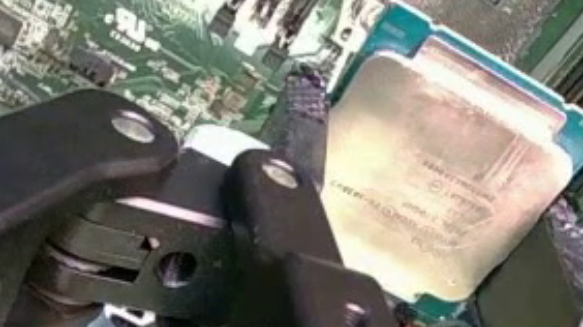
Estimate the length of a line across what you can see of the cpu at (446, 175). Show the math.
Physical span: about 4.2 cm
Edge pixels: (331, 103), (528, 226)
Span in the image = sqrt((528 - 331)^2 + (226 - 103)^2) = 232 px
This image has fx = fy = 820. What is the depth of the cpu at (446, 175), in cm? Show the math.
Distance = focal length * physical span / span in the image = 820 * 4.2 / 232 = 14.8 cm
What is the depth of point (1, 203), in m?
0.081
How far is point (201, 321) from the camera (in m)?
0.110
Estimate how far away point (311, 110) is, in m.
0.136
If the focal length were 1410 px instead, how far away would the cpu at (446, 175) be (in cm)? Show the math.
Distance = focal length * physical span / span in the image = 1410 * 4.2 / 232 = 25.5 cm
